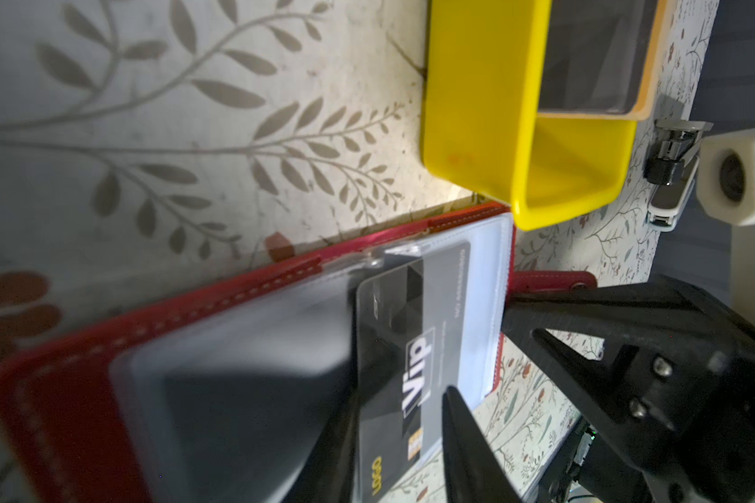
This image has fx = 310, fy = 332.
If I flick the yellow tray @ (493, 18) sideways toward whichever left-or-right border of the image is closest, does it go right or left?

right

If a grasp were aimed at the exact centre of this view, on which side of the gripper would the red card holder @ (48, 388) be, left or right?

left

